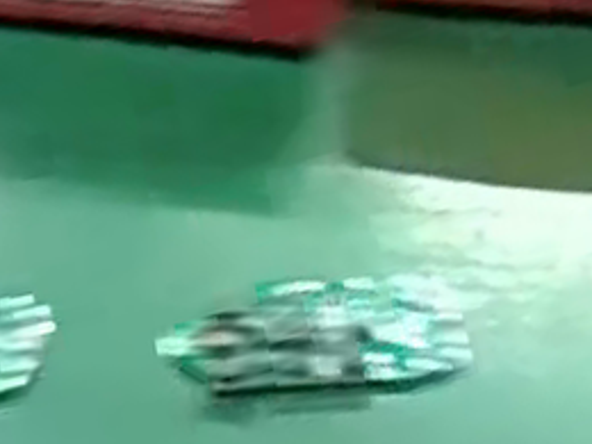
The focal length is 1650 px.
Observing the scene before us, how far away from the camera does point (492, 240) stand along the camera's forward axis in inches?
24.16

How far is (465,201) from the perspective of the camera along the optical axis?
2.051ft

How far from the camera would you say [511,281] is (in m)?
0.60

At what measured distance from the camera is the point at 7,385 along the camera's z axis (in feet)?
1.86

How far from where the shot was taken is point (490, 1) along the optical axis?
27.58 inches

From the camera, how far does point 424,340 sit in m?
0.58

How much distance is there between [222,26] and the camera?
0.68m

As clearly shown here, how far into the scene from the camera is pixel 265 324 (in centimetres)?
57.6

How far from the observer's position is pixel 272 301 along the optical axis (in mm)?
586
